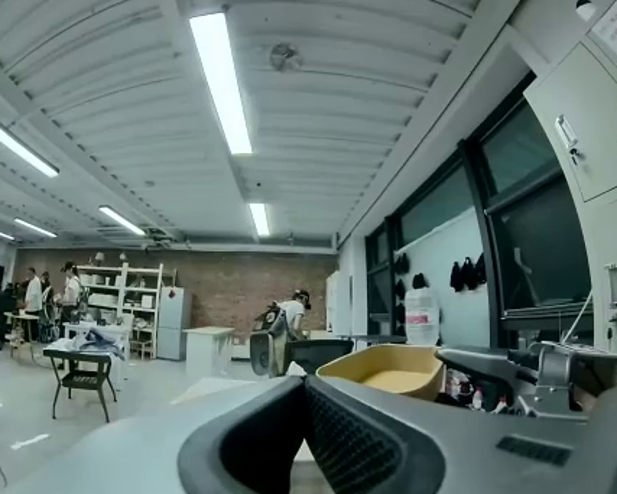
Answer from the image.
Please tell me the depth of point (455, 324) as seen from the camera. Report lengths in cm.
206.6 centimeters
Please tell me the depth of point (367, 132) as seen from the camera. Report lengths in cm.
253.4 centimeters
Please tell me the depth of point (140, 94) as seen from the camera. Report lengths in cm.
176.5 centimeters
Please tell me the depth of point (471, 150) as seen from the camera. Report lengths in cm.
198.5 centimeters
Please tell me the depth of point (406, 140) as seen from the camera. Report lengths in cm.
250.4 centimeters
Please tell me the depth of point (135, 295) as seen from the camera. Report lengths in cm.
493.0 centimeters
